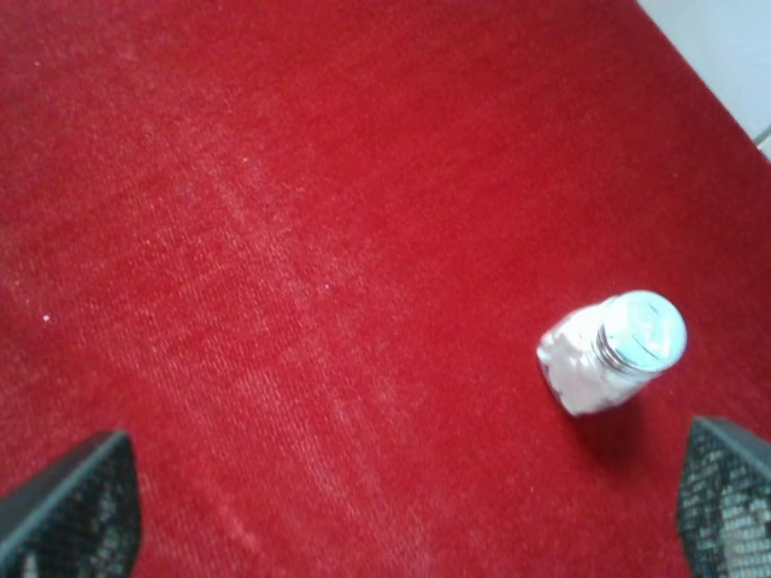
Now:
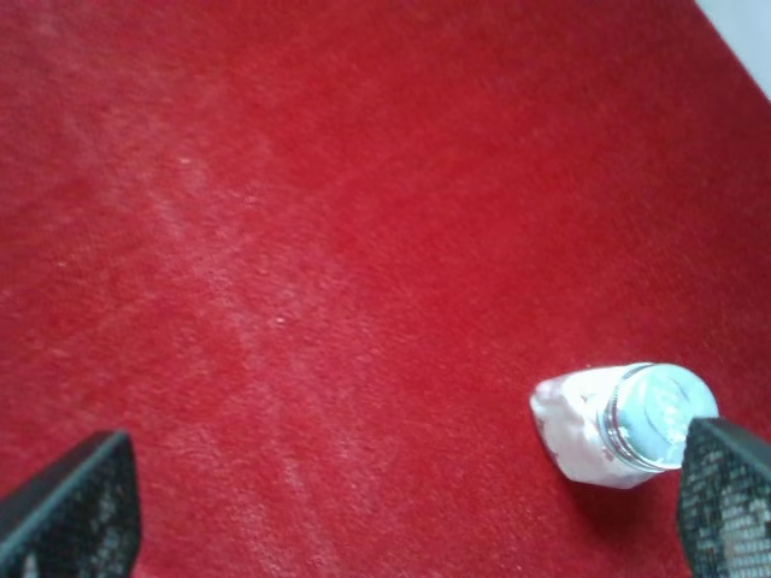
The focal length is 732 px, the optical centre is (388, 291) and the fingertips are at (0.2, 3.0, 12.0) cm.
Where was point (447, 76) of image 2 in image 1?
[458, 91]
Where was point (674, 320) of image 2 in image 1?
[654, 286]
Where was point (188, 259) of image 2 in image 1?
[251, 238]
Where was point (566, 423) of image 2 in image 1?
[567, 356]
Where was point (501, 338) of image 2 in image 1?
[510, 301]
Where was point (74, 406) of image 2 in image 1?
[160, 355]
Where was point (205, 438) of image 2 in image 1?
[268, 382]
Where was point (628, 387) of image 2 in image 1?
[613, 311]
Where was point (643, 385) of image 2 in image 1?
[626, 308]
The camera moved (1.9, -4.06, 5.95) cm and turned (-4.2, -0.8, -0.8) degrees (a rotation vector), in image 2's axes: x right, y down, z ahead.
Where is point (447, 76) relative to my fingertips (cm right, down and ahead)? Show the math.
In image 1: (458, 91)
Lens distortion: small
Corrected for the turn = (458, 91) rotated by (4.2, 0.8, 0.8) degrees = (473, 33)
Shift in y = 33 - 76 = -43 px
Pixels from centre = 33 - 291 = -258 px
Depth = (focal length × move down - pixels from centre × move ahead) / shift = (732 × (-4.06) - (-258) × 5.95) / (-43) = (-2971.92 - (-1535.1)) / (-43) = -1436.82 / (-43) = 33.4 cm
Right of the camera = (x - centre x) × depth / focal length = (447 - 388) × 33.4 / 732 = 2.7 cm
Down from the camera = (y - centre y) × depth / focal length = (76 - 291) × 33.4 / 732 = -9.8 cm
Offset = (right, down, depth) - fingertips = (2.7, -9.8, 33.4) - (0.2, 3.0, 12.0) = (2.5, -12.8, 21.4) cm
Between the fingers? no
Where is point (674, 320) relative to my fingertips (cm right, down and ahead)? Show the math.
In image 1: (654, 286)
Lens distortion: small
Corrected for the turn = (654, 286) rotated by (4.2, 0.8, 0.8) degrees = (667, 236)
Shift in y = 236 - 320 = -84 px
Pixels from centre = 236 - 291 = -55 px
Depth = (focal length × move down - pixels from centre × move ahead) / shift = (732 × (-4.06) - (-55) × 5.95) / (-84) = (-2971.92 - (-327.25)) / (-84) = -2644.67 / (-84) = 31.5 cm
Right of the camera ≈ 12.1 cm
Down from the camera ≈ 1.3 cm
Offset = (right, down, depth) - fingertips = (12.1, 1.3, 31.5) - (0.2, 3.0, 12.0) = (11.9, -1.7, 19.5) cm
Between the fingers? no
